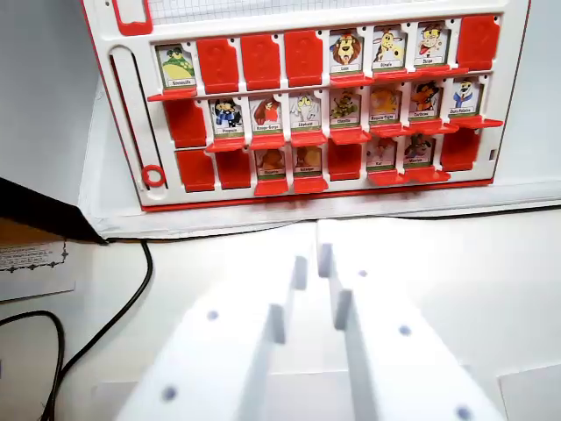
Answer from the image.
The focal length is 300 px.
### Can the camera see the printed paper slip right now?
yes

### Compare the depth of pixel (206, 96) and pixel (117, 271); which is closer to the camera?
pixel (206, 96)

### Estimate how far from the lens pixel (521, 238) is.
27.4 cm

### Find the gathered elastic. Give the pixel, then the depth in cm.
no gathered elastic visible

